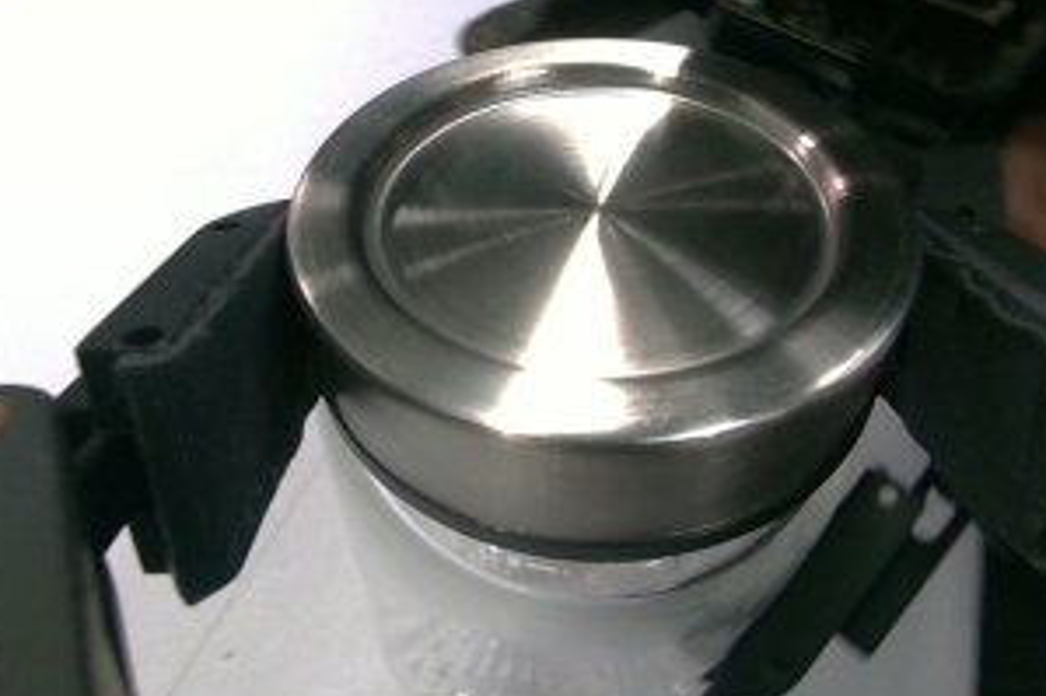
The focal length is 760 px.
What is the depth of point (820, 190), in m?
0.098
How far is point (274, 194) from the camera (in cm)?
31.4
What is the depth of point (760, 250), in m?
0.092
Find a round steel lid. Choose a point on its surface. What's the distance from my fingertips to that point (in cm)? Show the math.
Where the fingertips would meet: at (583, 289), depth ≈ 10.8 cm
Round steel lid: at (603, 229), depth ≈ 9.5 cm
Ahead = object depth - fingertip depth = 9.5 - 10.8 = -1.3 cm
Right of the fingertips ≈ 0.2 cm
Down from the fingertips ≈ -0.7 cm
Total distance = √(ahead² + right² + down²) = √((-1.3)² + 0.2² + (-0.7)²) = 1.5 cm
